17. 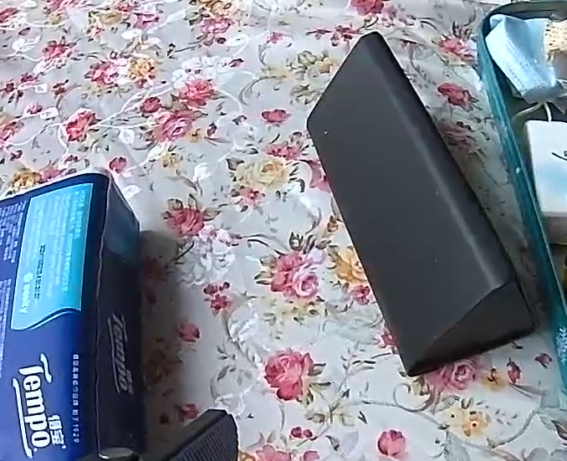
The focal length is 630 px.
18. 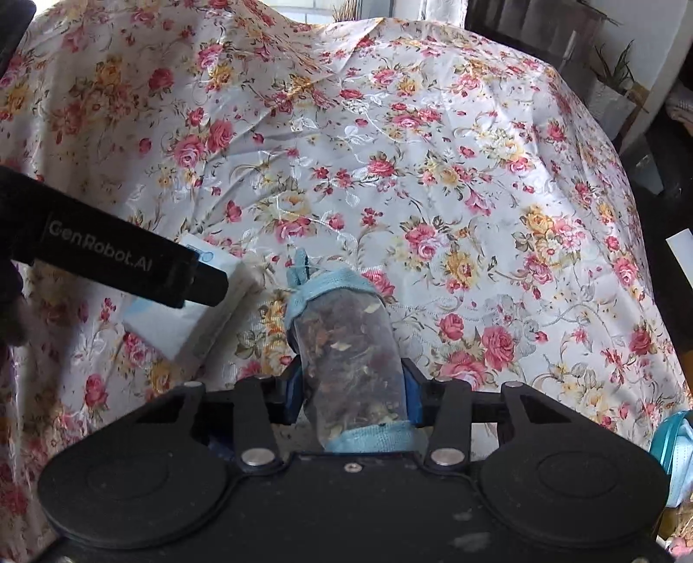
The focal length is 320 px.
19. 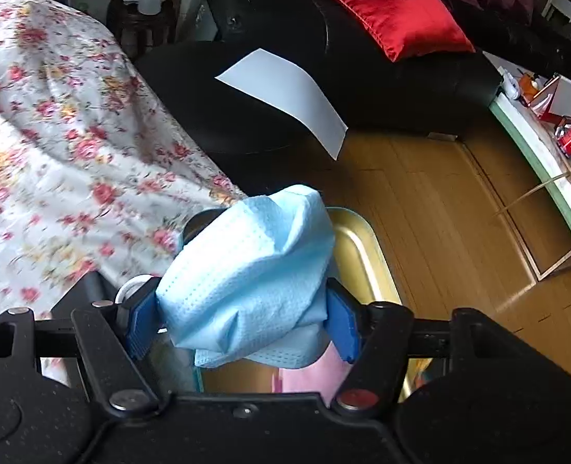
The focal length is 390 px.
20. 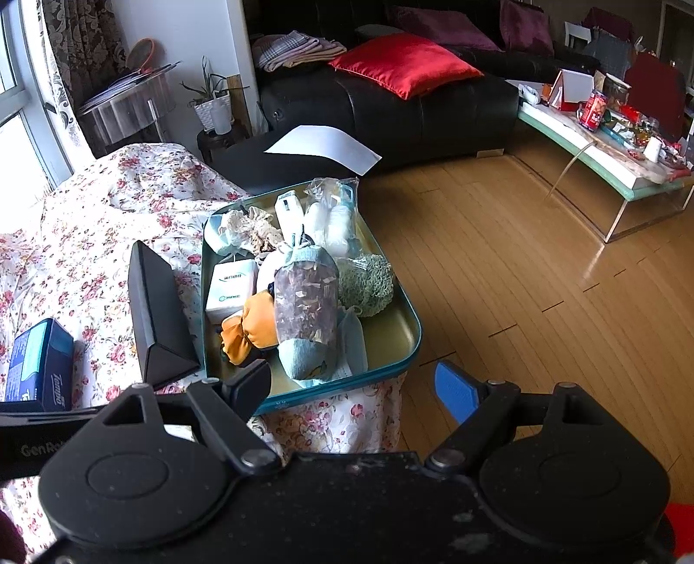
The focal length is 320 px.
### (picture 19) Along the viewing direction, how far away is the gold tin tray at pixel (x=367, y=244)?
Around 40.1 cm.

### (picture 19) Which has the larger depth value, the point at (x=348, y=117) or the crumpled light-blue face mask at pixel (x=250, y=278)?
The point at (x=348, y=117).

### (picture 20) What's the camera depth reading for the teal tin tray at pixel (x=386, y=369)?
Around 26.4 cm.

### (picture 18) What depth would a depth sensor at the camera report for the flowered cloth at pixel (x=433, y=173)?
Around 23.7 cm.

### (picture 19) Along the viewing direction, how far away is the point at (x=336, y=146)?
Around 70.4 cm.

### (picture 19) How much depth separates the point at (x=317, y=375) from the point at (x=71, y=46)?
Around 17.4 cm.

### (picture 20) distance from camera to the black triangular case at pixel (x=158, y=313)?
Around 25.9 cm.

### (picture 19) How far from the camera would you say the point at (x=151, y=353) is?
Around 27.4 cm.

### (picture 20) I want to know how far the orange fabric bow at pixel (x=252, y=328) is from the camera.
Around 26.4 cm.

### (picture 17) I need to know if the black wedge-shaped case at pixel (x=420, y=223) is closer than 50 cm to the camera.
Yes.

